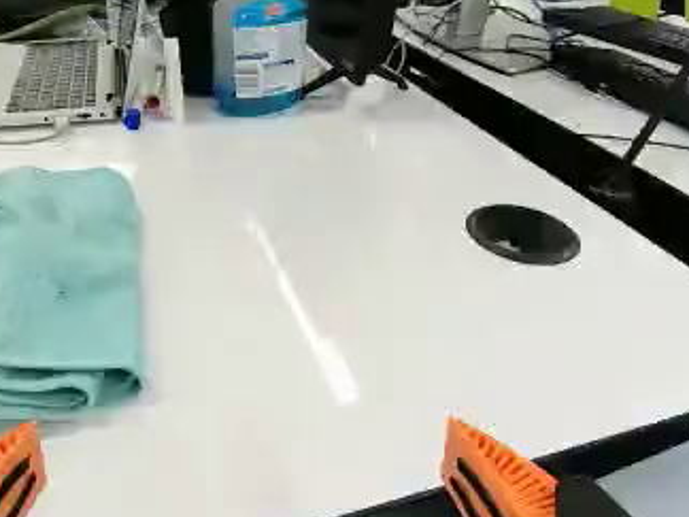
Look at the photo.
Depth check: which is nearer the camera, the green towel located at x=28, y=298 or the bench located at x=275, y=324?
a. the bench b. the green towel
b. the green towel

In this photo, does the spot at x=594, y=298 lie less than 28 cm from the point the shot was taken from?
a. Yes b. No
b. No

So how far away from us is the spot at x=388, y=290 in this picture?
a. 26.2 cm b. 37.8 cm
b. 37.8 cm

